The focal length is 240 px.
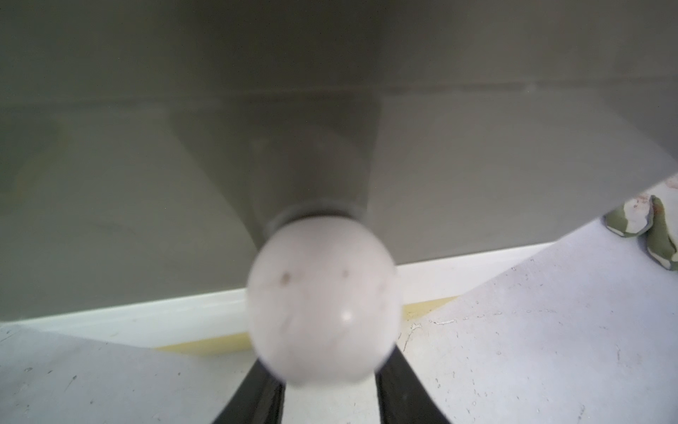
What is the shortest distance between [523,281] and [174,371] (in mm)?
318

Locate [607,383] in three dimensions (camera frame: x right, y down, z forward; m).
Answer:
(0.224, 0.134, 0.194)

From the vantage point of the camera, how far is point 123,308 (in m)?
0.071

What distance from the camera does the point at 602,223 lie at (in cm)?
27.6

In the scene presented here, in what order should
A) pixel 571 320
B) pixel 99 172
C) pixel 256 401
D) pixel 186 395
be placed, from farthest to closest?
pixel 571 320 > pixel 186 395 > pixel 256 401 > pixel 99 172

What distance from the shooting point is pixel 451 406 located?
18.1 centimetres

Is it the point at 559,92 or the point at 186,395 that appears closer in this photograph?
the point at 559,92

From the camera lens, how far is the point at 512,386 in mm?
189

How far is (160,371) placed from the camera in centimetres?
18.2

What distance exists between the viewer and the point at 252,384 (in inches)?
2.65

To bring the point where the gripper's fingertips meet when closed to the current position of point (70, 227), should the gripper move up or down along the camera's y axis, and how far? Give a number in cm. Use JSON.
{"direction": "up", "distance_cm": 4.7}

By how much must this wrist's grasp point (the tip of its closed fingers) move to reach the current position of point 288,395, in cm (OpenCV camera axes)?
(-3.4, 8.1, 8.3)

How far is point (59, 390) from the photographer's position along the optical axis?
0.173m

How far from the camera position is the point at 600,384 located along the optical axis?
0.193 meters

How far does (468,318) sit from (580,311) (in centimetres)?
11.0

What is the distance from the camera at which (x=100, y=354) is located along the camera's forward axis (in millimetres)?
186

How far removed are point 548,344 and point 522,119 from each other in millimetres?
262

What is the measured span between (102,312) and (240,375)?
146 mm

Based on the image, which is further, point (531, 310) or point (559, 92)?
point (531, 310)

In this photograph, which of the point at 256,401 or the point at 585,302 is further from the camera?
the point at 585,302

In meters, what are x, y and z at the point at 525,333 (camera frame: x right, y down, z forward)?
(0.171, 0.104, 0.210)

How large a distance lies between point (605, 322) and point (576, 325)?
0.030 m

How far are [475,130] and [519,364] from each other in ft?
0.806

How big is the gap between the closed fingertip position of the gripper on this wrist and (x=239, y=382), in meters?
0.134

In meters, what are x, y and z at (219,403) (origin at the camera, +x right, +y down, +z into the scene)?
(-0.084, 0.134, 0.174)

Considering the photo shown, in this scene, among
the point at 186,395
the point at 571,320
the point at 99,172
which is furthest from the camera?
the point at 571,320

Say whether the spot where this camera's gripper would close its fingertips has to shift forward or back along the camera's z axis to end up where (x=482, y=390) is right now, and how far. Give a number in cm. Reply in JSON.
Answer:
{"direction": "forward", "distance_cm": 9.2}
